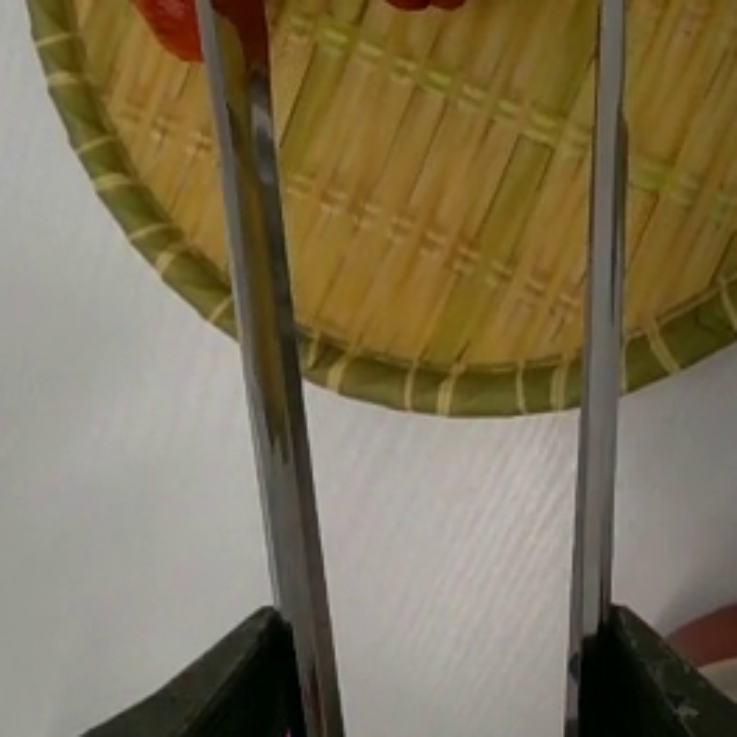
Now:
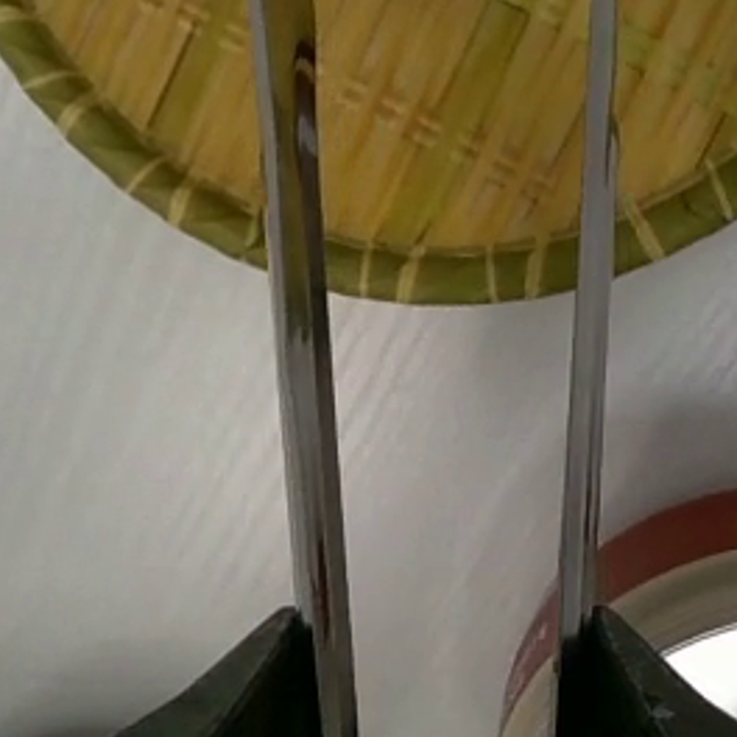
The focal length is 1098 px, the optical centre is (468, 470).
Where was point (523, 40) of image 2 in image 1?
[548, 174]
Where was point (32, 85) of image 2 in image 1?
[135, 236]
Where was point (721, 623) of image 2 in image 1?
hidden
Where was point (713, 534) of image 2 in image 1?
out of view
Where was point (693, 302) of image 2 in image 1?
[735, 410]
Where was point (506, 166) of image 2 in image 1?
[536, 288]
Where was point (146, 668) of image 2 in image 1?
out of view
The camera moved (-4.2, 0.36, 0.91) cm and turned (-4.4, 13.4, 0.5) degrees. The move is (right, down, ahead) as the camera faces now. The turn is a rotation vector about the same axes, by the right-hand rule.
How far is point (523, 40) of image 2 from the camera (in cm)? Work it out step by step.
Match in image 1: (548, 174)
Lens distortion: small
With the camera's turn undone = (548, 174) rotated by (4.4, -13.4, -0.5) degrees = (285, 78)
Parallax in x = 285 - 523 = -238 px
Pixels from centre = 285 - 468 = -183 px
Depth = (focal length * move right - pixels from centre * move ahead) / parallax = (1098 * (-4.2) - (-183) * 0.91) / (-238) = (-4611.6 - (-166.53)) / (-238) = -4445.07 / (-238) = 18.7 cm
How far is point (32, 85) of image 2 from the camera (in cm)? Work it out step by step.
Match in image 1: (135, 236)
Lens distortion: small
With the camera's turn undone = (135, 236) rotated by (4.4, -13.4, -0.5) degrees = (-187, 119)
Parallax in x = -187 - 32 = -219 px
Pixels from centre = -187 - 468 = -655 px
Depth = (focal length * move right - pixels from centre * move ahead) / parallax = (1098 * (-4.2) - (-655) * 0.91) / (-219) = (-4611.6 - (-596.05)) / (-219) = -4015.55 / (-219) = 18.3 cm
